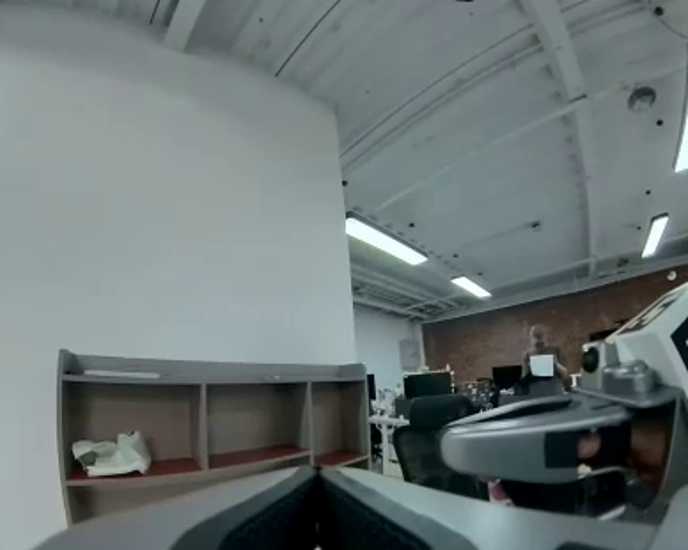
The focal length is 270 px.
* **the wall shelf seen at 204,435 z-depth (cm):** 49.0
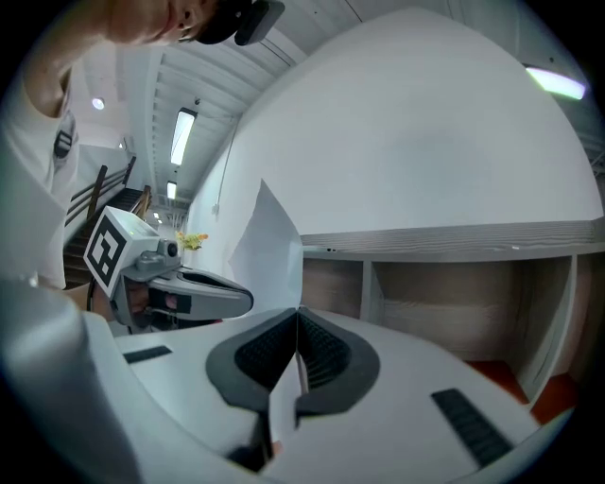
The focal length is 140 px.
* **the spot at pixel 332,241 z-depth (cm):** 36.5
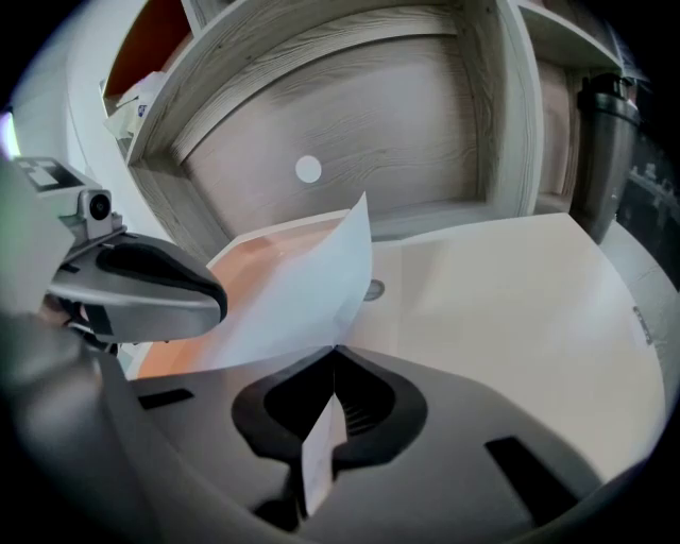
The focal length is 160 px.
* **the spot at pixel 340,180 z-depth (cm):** 26.9
